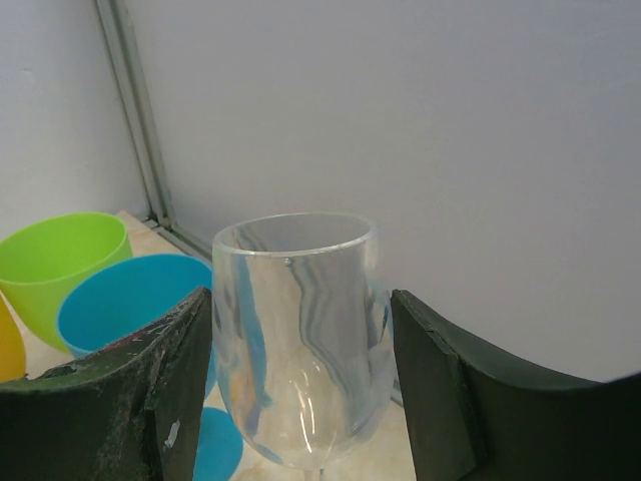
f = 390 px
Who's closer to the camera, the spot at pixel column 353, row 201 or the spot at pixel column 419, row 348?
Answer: The spot at pixel column 419, row 348 sits closer.
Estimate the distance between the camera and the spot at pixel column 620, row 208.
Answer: Somewhere near 230 mm.
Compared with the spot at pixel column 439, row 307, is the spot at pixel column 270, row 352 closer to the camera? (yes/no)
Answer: yes
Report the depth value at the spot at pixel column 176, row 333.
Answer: The camera is 99 mm from the spot at pixel column 176, row 333.
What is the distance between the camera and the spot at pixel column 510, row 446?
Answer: Roughly 61 mm.
